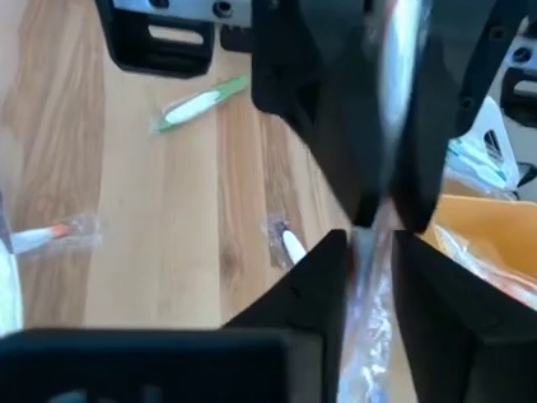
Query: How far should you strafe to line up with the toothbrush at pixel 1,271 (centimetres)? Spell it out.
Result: Left: nineteen centimetres
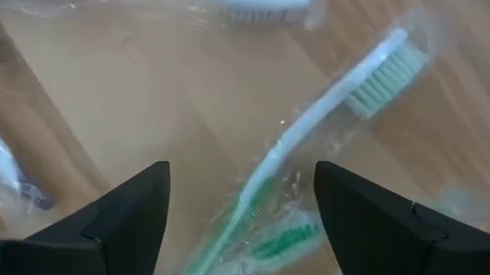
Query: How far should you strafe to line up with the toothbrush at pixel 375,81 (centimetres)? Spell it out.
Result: Right: four centimetres
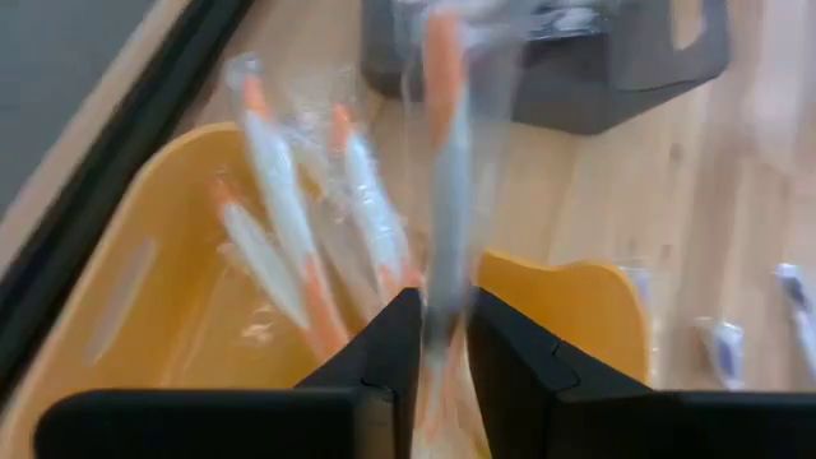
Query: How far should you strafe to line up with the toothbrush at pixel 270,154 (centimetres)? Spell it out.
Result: Left: six centimetres
